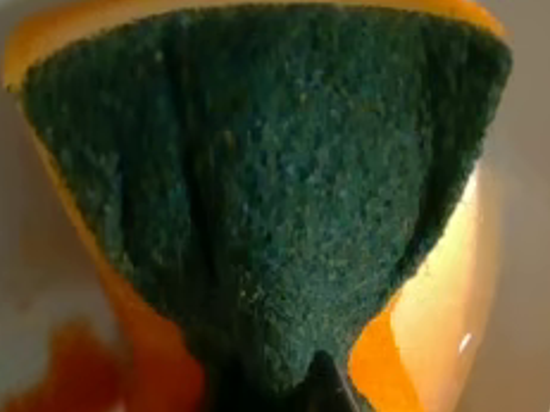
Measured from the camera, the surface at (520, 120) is 14.2 cm away.
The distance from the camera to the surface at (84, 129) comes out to 8.9 cm.
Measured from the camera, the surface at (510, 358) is 14.4 cm away.
